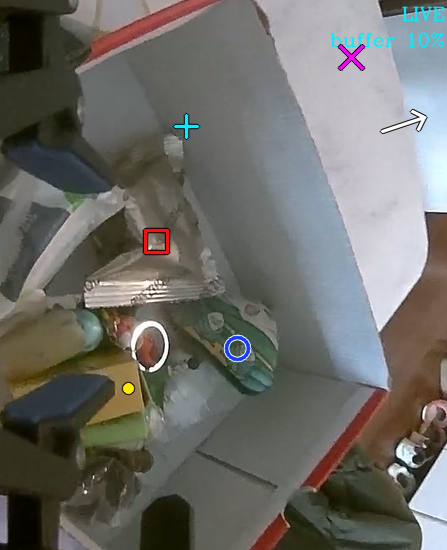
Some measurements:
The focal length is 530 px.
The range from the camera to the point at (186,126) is 12 in.
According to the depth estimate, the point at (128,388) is 11 in from the camera.
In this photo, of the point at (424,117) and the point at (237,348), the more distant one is the point at (424,117).
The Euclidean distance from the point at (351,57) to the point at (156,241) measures 12 in.
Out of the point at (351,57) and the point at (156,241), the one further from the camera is the point at (351,57).
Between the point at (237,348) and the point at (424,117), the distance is 45 in.
